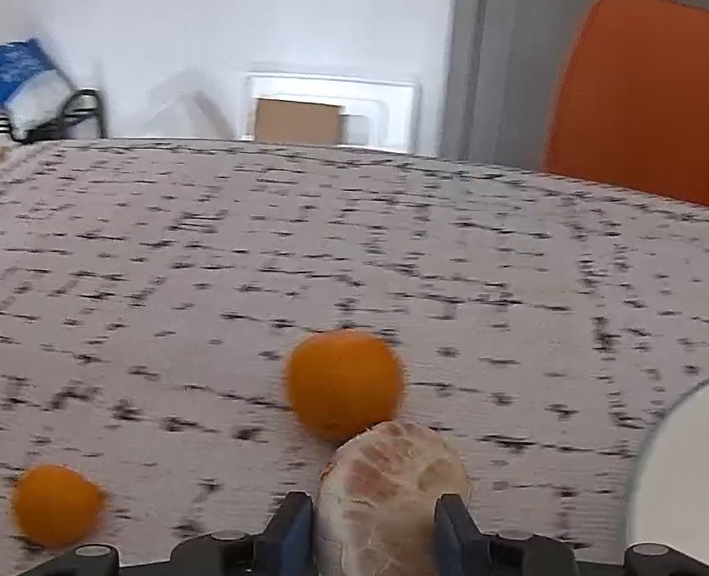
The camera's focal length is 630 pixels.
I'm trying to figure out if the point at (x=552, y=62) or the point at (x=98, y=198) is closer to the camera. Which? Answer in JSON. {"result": "point at (x=98, y=198)"}
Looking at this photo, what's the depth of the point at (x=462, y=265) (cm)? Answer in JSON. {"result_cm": 30.4}
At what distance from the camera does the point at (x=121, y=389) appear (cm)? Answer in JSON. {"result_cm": 21.4}
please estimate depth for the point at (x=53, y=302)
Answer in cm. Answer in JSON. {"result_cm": 26.1}
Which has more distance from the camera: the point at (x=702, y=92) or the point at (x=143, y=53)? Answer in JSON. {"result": "point at (x=143, y=53)"}
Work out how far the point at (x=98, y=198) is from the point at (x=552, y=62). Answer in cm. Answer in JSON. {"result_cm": 137.7}
